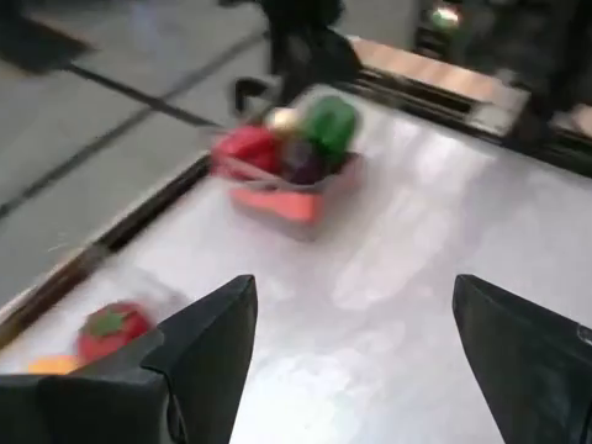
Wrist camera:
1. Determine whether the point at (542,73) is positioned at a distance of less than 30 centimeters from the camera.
No.
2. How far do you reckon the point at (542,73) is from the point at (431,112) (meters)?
Looks like 0.179 meters.
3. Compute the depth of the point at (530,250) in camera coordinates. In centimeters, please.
Depth: 47.2 centimeters.
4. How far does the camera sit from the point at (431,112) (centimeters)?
64.1 centimeters from the camera.
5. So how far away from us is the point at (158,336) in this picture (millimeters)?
Estimated at 72 millimeters.
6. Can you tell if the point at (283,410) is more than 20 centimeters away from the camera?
Yes.
